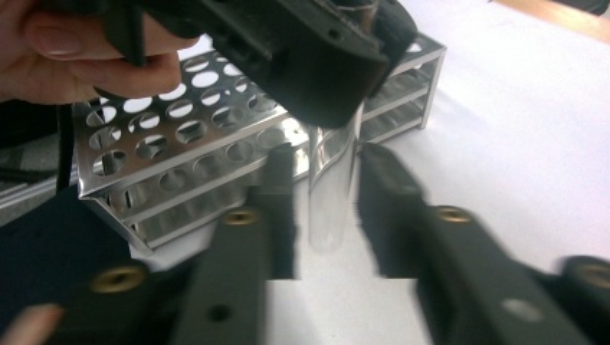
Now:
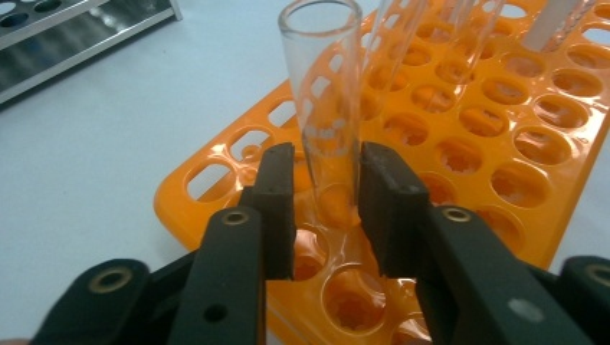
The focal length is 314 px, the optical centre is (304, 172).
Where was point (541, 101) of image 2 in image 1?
out of view
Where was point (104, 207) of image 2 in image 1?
out of view
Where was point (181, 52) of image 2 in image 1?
[432, 174]
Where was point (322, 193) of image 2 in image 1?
moved
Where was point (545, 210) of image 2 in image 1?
out of view
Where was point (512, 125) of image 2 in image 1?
out of view
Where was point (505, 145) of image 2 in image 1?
out of view
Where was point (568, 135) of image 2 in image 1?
out of view
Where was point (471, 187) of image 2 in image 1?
out of view
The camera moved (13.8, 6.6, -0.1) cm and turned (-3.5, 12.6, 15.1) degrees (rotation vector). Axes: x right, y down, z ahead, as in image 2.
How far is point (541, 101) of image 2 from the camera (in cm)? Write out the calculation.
In image 1: out of view, so can't triangulate
Depth by eye ≈ 13.4 cm
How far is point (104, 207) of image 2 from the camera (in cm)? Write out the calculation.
In image 1: out of view, so can't triangulate
Depth by eye ≈ 17.2 cm
